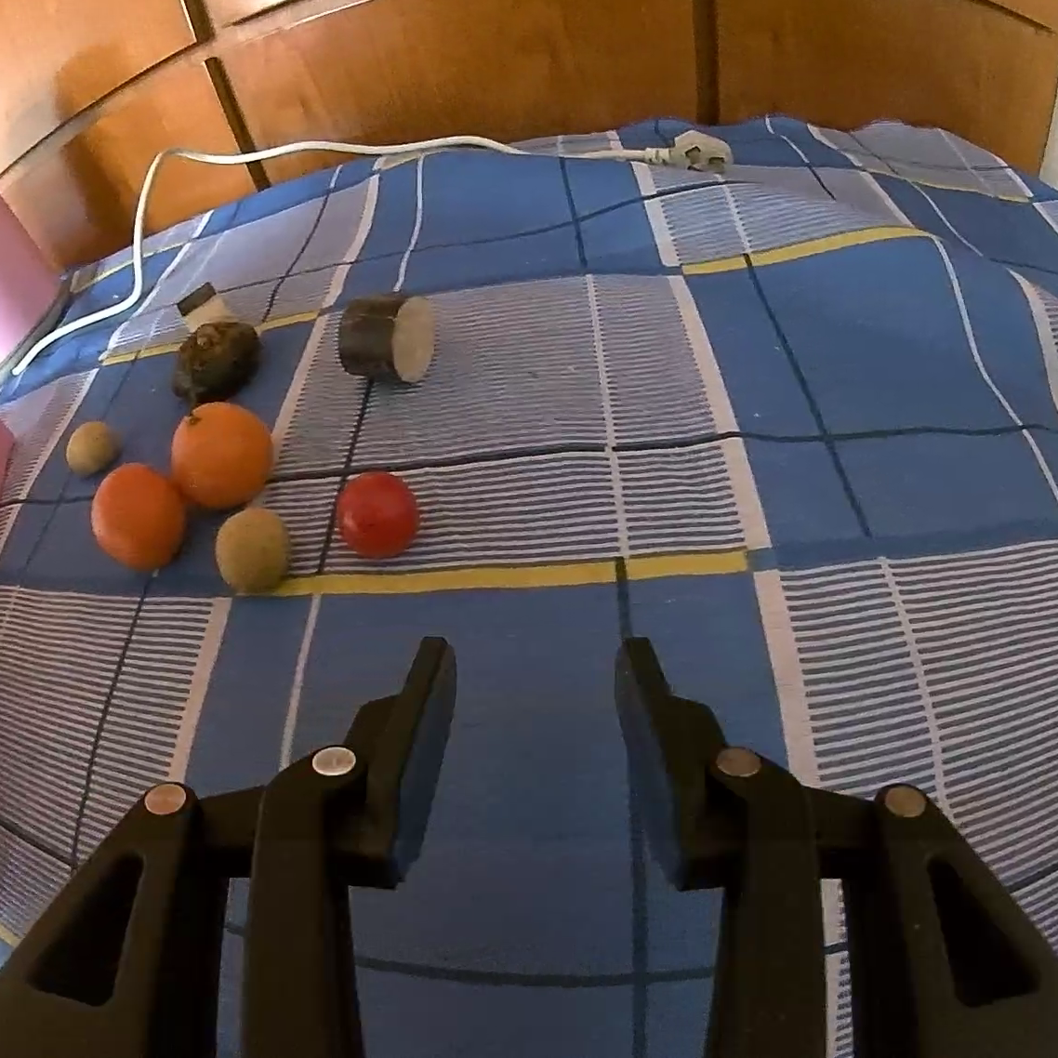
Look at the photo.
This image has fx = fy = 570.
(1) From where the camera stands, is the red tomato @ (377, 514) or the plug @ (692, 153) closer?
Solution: the red tomato
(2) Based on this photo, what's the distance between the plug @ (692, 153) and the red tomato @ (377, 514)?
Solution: 28.4 cm
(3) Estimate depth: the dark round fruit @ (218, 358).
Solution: 22.8 cm
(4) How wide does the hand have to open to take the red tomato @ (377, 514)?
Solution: 2.6 cm
